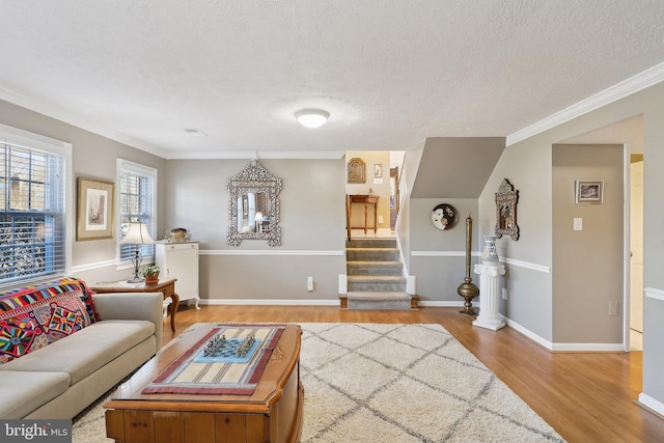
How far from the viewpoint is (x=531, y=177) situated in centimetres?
352

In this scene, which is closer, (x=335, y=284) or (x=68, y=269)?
(x=68, y=269)

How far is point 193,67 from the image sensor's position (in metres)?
2.14

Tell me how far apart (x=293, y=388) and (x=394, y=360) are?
134cm

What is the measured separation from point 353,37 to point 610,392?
10.4 ft

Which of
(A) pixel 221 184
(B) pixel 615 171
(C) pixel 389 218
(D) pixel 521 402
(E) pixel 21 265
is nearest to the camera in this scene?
(D) pixel 521 402

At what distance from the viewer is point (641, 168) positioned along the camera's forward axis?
11.6ft

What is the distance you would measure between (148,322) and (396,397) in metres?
2.18

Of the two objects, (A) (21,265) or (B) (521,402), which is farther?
(A) (21,265)

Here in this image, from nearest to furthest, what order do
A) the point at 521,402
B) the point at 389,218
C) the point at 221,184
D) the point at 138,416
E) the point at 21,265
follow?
1. the point at 138,416
2. the point at 521,402
3. the point at 21,265
4. the point at 221,184
5. the point at 389,218

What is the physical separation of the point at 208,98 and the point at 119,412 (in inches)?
89.9

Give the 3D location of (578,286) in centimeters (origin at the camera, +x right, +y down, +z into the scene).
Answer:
(251, 67, 321)

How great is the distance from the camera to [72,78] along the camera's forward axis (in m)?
2.31

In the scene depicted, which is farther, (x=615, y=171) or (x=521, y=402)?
(x=615, y=171)

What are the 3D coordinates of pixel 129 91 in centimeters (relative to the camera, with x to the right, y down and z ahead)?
(-164, -105, 254)

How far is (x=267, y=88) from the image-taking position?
8.09 ft

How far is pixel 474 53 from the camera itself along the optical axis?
1.94 metres

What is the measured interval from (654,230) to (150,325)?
3961 mm

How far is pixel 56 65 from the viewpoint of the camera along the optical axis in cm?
213

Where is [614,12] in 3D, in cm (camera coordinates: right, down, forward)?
(140, -103, 156)

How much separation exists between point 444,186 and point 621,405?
301 cm

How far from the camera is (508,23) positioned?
164 centimetres

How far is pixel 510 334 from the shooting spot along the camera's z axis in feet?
12.0
